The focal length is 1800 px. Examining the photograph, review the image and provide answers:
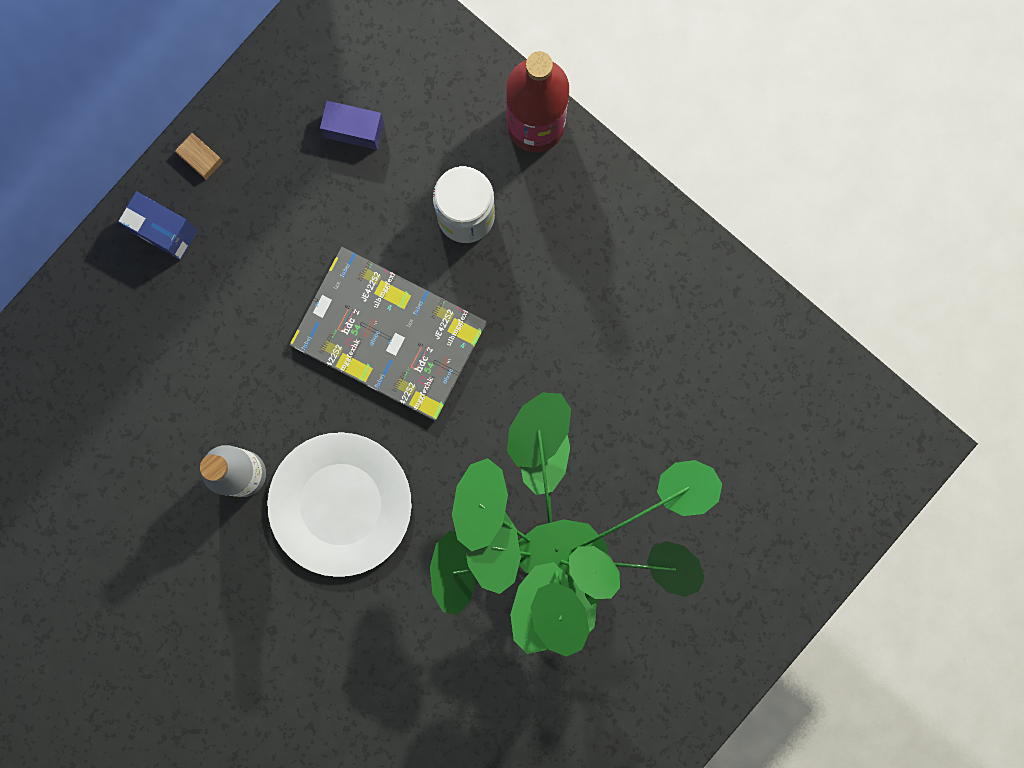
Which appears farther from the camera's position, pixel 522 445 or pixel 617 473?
pixel 617 473

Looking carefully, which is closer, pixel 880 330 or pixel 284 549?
pixel 284 549

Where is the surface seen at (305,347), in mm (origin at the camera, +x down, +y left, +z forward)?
(-47, 264, 2301)

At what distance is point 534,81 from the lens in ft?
6.800

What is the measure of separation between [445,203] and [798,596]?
2.204 feet

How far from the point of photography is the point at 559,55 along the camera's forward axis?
123.24 inches

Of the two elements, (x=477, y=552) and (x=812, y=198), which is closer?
(x=477, y=552)

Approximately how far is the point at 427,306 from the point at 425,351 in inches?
2.28

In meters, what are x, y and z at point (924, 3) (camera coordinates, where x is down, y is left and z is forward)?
(-0.663, -0.718, 3.138)

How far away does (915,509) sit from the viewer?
2.307m

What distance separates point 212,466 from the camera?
2080 millimetres

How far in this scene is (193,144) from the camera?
232.0 centimetres

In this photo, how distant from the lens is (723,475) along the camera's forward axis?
231.0 cm

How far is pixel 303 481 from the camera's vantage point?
2.304 meters

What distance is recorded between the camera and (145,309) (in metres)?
2.328

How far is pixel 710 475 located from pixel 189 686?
77.0 centimetres

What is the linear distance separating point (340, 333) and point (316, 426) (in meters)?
0.124
